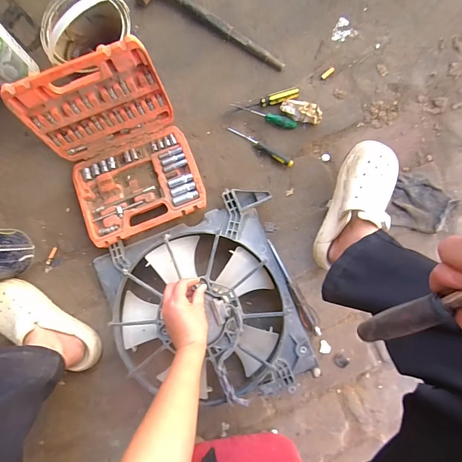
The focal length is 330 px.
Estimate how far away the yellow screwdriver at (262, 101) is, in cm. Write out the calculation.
Edges: (236, 108), (299, 92)
Real size across the line of sight: about 13.9 cm
Size in pixels = sqrt((299 - 236)^2 + (108 - 92)^2) = 65 px
Depth = focal length * real size / size in pixels = 330 * 13.9 / 65 = 70.6 cm
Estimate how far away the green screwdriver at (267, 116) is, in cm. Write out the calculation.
Edges: (230, 104), (296, 126)
Real size across the line of sight: about 14.8 cm
Size in pixels = sqrt((296 - 230)^2 + (126 - 104)^2) = 70 px
Depth = focal length * real size / size in pixels = 330 * 14.8 / 70 = 69.8 cm
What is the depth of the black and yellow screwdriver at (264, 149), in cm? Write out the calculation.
Edges: (227, 128), (292, 165)
Real size across the line of sight: about 16.1 cm
Size in pixels = sqrt((292 - 227)^2 + (165 - 128)^2) = 75 px
Depth = focal length * real size / size in pixels = 330 * 16.1 / 75 = 70.8 cm
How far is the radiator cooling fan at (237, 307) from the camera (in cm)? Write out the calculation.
Edges: (222, 195), (295, 389)
Real size across the line of sight: about 41.2 cm
Size in pixels = sqrt((295 - 222)^2 + (389 - 195)^2) = 207 px
Depth = focal length * real size / size in pixels = 330 * 41.2 / 207 = 65.7 cm
